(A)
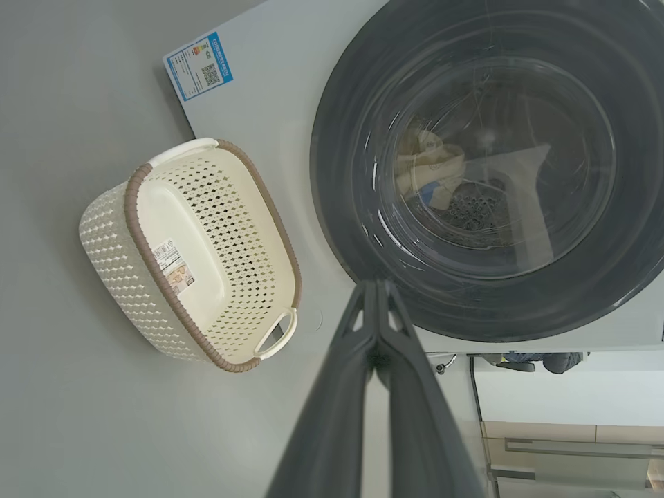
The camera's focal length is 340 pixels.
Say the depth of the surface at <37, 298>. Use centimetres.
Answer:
38.5 centimeters
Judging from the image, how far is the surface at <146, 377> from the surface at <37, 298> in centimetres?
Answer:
16.5 centimeters
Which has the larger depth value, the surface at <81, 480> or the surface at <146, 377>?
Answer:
the surface at <146, 377>
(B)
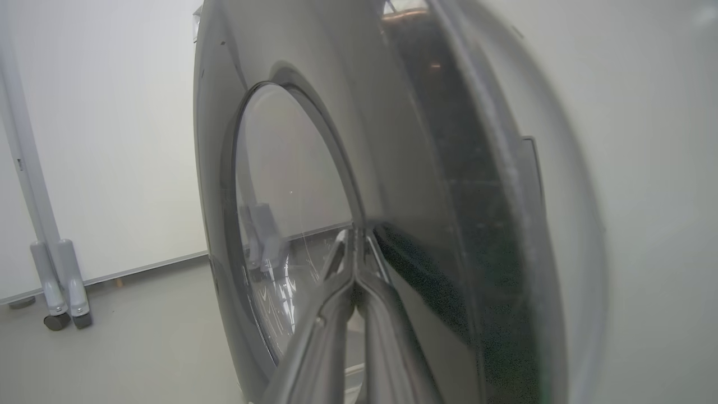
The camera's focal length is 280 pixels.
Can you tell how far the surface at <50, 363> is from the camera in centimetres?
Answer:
64.6 centimeters
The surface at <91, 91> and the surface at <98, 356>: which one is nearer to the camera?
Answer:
the surface at <98, 356>
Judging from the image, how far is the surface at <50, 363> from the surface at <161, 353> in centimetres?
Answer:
26.2 centimeters
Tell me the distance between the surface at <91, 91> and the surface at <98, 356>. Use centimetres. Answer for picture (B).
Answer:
81.3 centimeters
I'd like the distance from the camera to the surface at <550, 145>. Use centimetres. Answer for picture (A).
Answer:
39.0 centimeters
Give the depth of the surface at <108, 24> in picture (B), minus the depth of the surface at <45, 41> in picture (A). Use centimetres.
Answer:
43.7 centimeters
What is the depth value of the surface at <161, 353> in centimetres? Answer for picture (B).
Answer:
70.7 centimeters
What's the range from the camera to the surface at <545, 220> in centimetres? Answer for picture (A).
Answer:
41.9 centimeters
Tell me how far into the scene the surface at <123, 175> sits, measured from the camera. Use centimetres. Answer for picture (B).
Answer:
97.7 centimeters
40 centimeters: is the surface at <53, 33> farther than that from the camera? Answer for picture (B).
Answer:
yep
